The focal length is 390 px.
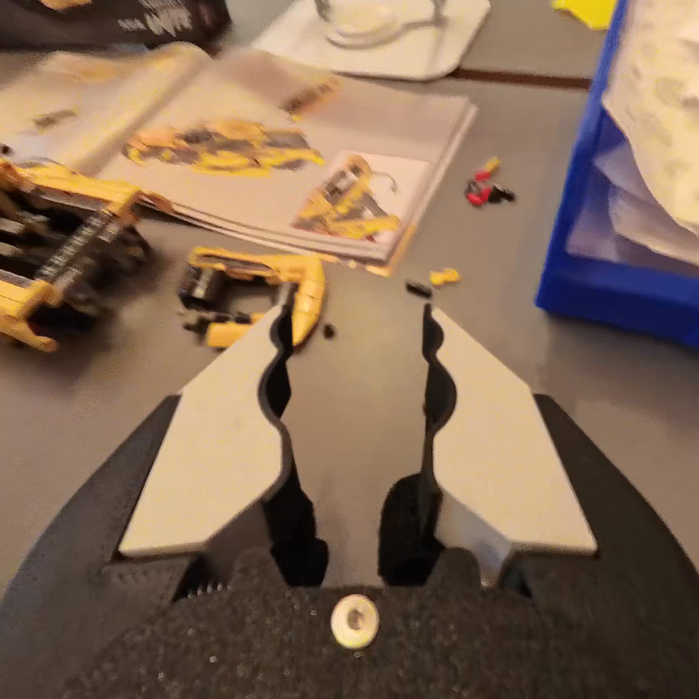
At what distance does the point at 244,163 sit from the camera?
0.319m

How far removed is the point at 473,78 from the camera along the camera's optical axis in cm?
34.2

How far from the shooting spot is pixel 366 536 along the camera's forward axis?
0.568 ft

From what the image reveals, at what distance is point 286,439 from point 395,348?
0.472ft

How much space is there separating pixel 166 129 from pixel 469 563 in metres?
0.402

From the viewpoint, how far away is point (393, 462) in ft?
0.614

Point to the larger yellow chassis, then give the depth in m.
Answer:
[5,246], 0.252 m

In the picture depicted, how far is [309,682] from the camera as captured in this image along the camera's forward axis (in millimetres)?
45

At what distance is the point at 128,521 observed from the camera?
0.067 m

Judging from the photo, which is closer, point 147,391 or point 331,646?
point 331,646

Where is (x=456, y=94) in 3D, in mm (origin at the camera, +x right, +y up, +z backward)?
(93, 218, -333)

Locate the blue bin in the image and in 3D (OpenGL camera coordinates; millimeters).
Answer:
(655,296), at (124, 21, -155)

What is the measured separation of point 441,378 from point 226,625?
0.226 ft

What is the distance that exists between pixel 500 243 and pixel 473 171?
2.86 inches

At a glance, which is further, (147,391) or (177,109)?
(177,109)

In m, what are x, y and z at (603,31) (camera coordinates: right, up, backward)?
(0.230, 0.287, -0.347)

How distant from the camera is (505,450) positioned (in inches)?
3.04

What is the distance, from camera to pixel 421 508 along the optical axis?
164mm
